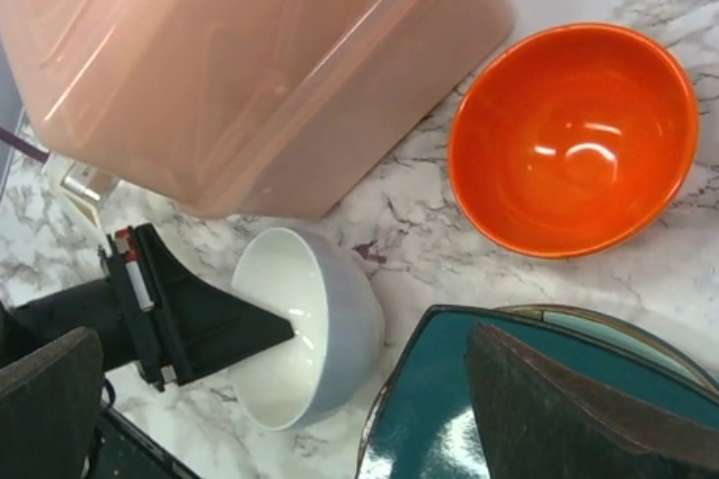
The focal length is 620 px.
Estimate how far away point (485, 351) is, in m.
0.129
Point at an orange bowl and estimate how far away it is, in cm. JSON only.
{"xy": [573, 142], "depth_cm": 31.2}
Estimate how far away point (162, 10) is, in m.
0.248
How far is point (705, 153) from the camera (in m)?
0.298
